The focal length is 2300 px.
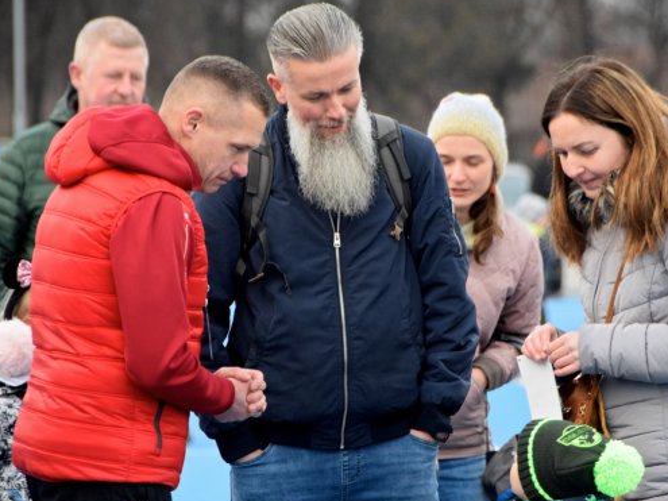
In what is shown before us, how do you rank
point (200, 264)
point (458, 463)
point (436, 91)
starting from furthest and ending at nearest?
point (436, 91) → point (458, 463) → point (200, 264)

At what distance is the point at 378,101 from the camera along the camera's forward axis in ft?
244

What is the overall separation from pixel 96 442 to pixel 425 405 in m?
1.18

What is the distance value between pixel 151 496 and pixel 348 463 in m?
0.79

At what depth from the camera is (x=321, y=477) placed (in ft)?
22.2

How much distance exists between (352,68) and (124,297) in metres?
1.21

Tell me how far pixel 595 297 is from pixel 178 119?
139cm

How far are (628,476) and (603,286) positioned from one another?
37.1 inches

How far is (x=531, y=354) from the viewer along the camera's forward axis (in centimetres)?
689

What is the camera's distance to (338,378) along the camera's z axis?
6653mm

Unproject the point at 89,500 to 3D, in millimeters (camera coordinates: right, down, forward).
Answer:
(-653, 667, 6146)

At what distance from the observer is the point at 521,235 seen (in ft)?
28.5

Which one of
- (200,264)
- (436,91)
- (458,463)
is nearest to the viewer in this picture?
(200,264)

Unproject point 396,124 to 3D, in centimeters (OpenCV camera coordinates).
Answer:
(19, -39, 707)

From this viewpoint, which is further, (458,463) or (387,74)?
(387,74)

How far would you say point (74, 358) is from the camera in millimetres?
6092

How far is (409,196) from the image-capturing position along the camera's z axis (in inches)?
273

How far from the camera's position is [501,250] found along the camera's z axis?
27.9ft

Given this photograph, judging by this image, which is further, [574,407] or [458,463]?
[458,463]

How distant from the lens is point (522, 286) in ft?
28.0

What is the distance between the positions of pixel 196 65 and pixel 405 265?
2.97 ft

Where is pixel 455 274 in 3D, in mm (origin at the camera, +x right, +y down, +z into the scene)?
(365, 73, 6893)

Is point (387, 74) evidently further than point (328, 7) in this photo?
Yes
